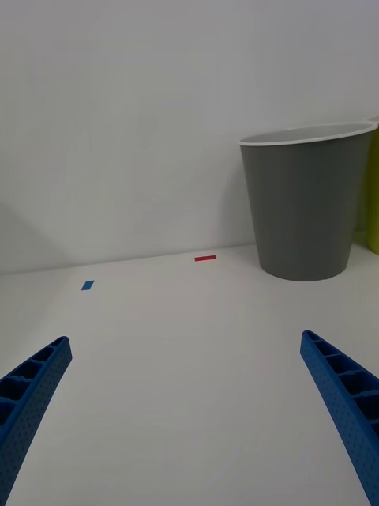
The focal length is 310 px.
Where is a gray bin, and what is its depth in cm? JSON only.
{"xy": [304, 199], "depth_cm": 45.1}
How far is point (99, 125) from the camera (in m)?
0.595
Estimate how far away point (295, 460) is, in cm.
25.7
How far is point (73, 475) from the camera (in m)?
0.270
